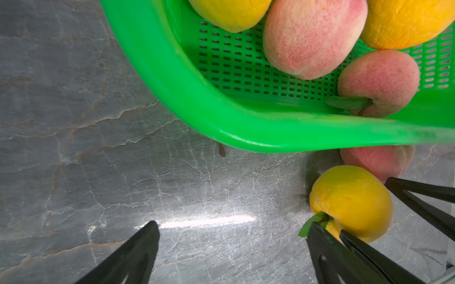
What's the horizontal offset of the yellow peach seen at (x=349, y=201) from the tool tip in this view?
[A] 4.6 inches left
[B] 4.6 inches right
[B] 4.6 inches right
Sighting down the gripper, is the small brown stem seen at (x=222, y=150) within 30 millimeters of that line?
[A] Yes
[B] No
[A] Yes
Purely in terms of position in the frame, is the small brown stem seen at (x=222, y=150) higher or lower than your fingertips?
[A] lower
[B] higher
[B] higher
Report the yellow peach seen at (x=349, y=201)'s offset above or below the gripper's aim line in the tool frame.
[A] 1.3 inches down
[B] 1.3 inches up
[A] 1.3 inches down
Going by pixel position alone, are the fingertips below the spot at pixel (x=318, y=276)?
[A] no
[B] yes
[A] no
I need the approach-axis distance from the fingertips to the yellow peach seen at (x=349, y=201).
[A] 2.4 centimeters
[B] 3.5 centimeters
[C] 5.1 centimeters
[C] 5.1 centimeters
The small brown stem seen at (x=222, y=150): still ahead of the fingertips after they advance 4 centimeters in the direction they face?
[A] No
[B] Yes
[B] Yes
